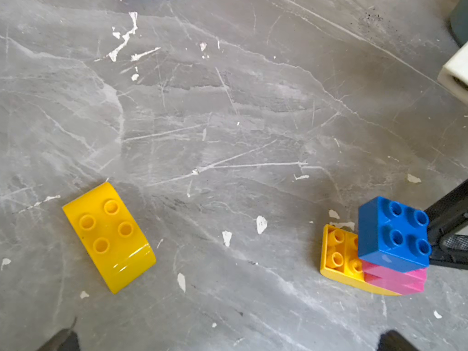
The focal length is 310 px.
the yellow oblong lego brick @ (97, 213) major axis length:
2.3 inches.
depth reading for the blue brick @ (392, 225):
7.4 inches.
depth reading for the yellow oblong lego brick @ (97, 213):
7.6 inches.
